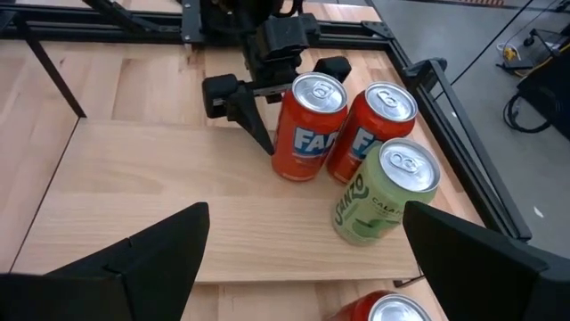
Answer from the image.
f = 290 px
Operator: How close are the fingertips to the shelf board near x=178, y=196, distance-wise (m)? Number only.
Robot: 0.250
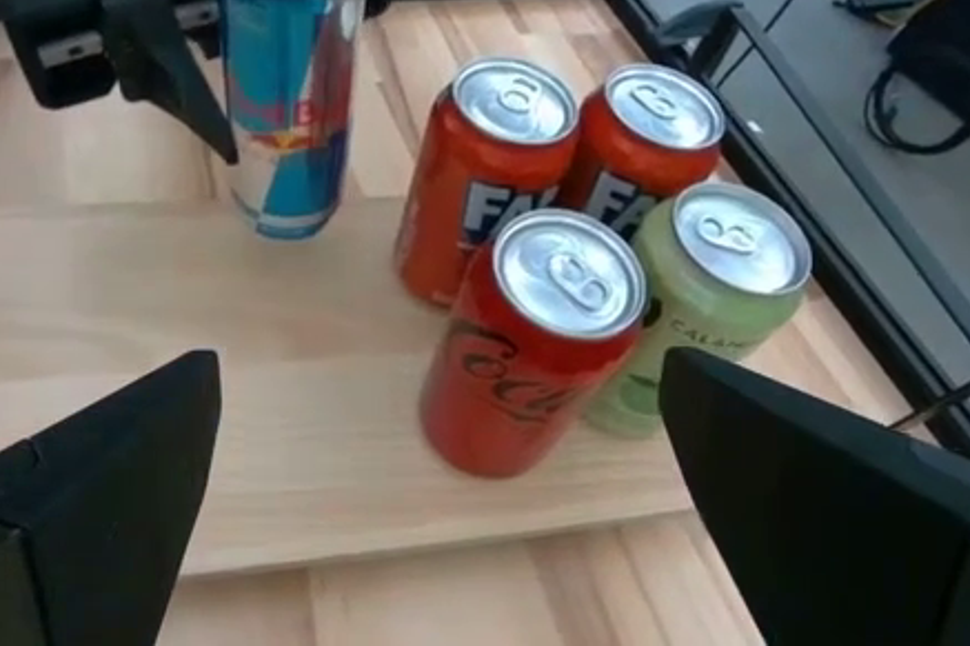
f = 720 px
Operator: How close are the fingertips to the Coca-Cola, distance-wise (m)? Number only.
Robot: 0.140
